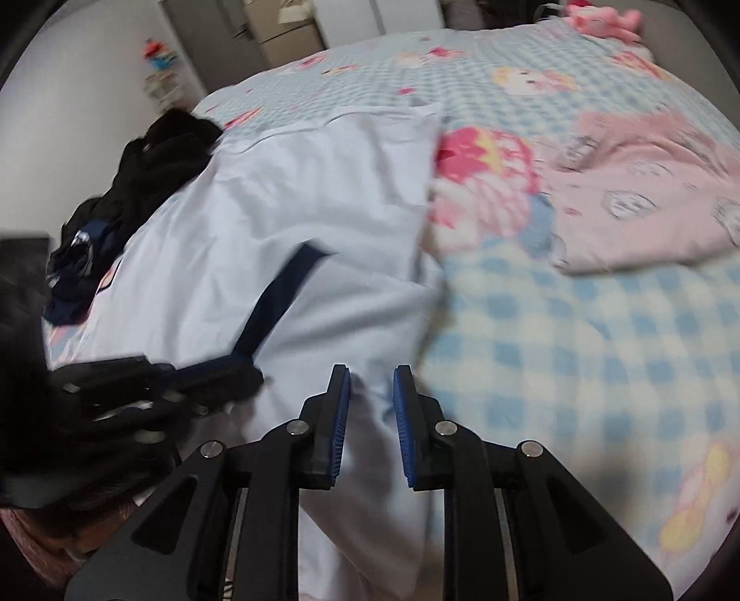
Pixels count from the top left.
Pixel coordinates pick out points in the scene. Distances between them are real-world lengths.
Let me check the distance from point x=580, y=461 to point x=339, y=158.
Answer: 32.5 cm
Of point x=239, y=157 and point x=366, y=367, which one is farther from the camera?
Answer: point x=239, y=157
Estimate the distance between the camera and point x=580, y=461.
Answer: 8.2 cm
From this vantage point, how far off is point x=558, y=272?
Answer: 13.8 cm
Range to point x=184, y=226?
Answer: 28.6 cm
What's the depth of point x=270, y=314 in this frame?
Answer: 15.4 cm
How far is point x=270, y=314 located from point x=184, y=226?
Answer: 23.6 cm
